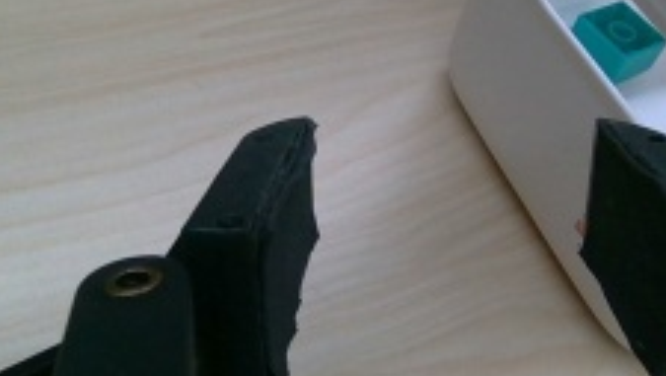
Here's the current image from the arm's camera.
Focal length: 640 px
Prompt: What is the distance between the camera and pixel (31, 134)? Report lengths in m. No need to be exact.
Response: 0.25 m

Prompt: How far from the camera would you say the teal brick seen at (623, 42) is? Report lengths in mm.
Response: 281 mm

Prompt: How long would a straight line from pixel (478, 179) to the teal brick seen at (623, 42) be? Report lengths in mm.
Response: 98 mm

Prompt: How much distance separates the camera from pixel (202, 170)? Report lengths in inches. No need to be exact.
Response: 10 in

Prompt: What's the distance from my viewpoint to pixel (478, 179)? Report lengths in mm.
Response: 266 mm

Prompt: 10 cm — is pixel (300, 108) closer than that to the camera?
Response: nope

